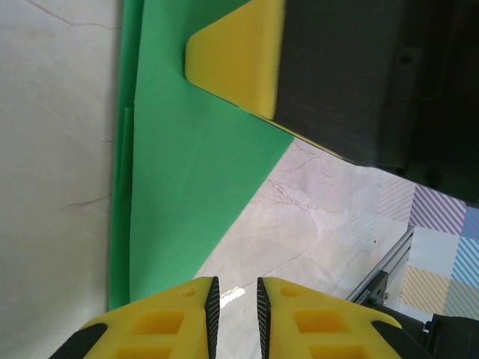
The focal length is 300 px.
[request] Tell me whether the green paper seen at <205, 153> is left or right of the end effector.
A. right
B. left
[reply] B.
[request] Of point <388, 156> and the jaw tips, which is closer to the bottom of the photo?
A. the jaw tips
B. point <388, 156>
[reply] A.
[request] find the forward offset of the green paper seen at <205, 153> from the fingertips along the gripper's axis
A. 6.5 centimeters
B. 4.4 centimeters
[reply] B.
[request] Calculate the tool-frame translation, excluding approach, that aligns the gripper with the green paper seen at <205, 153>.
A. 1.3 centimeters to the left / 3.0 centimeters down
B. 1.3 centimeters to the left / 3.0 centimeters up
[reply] B.
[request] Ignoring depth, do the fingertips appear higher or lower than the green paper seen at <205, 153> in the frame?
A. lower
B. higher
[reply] A.
